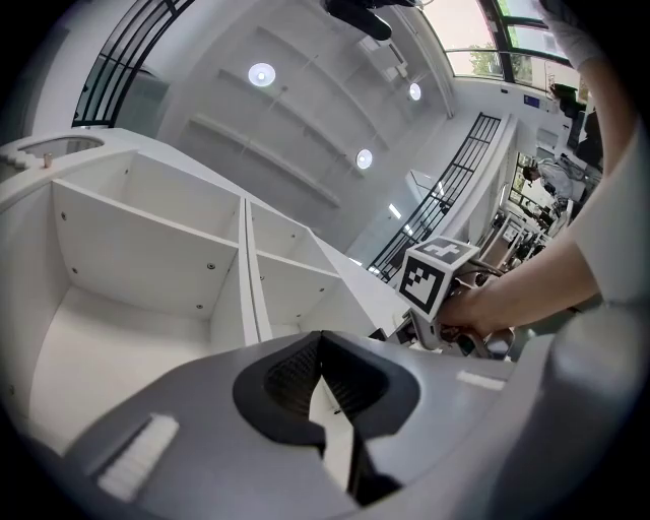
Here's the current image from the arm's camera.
depth reading for the point at column 353, row 186 (metres): 3.95
range delta the point at column 242, row 155 minus the point at column 389, row 379 (metres): 2.61
the point at column 213, row 228 to the point at column 242, row 155 dist (metres): 3.29
lens-to-point at column 255, row 311 distance (metres): 0.18
the point at column 428, row 155 depth estimate (metres): 3.47
camera depth of the point at column 213, row 228 (metres): 0.47
the point at column 283, row 139 distance to camera (metres): 2.78
